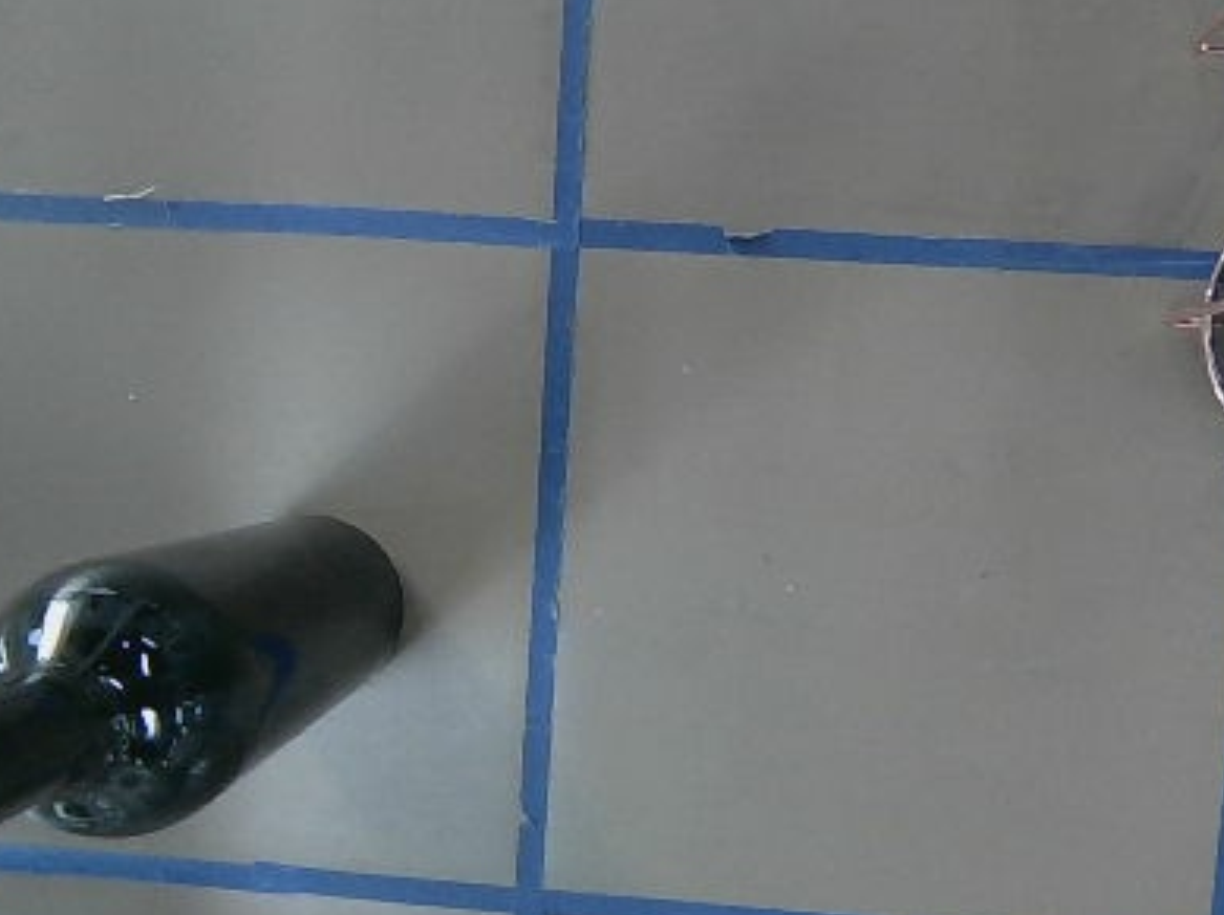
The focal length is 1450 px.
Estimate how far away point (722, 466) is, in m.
0.506
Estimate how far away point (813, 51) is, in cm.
49.0
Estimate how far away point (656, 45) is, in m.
0.494
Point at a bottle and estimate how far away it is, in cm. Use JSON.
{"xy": [136, 677], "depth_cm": 35.1}
